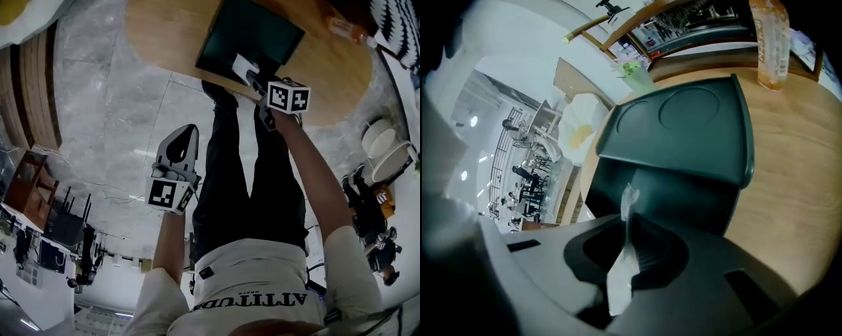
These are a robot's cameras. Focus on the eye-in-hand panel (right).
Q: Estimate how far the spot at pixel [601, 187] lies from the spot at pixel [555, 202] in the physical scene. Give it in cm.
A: 190.7 centimetres
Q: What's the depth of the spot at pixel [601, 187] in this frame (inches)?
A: 9.1 inches
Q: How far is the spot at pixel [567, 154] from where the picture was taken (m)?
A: 1.212 metres
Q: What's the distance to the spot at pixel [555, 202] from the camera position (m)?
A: 1.500 metres
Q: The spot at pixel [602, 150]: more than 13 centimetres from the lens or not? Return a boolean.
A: true
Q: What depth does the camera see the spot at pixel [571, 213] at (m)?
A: 1.204 metres
